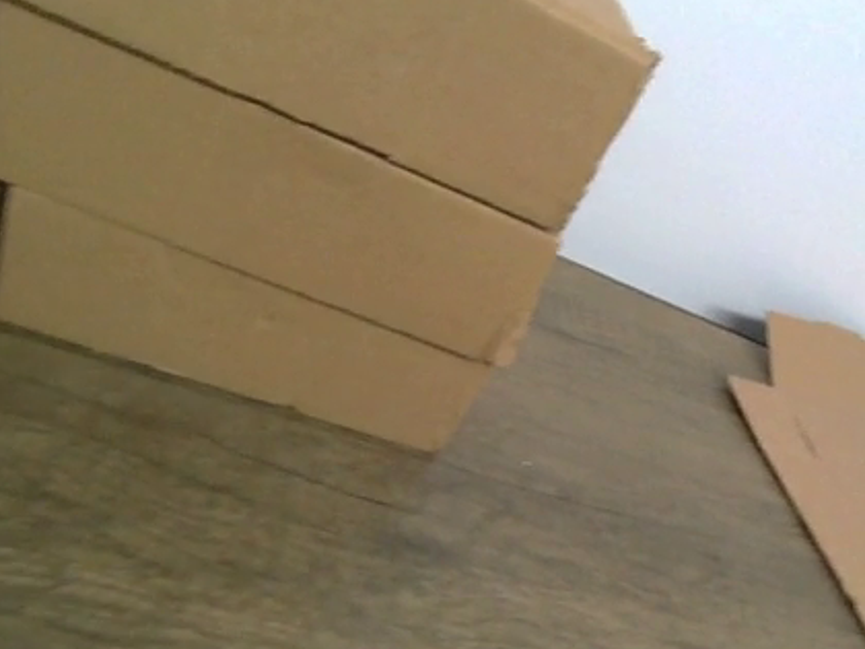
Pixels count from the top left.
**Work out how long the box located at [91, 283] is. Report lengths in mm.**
181 mm.

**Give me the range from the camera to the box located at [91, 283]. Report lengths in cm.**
28.8 cm.

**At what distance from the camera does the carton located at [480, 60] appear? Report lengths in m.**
0.234 m.

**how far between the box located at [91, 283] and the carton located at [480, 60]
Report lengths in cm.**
15.9 cm.

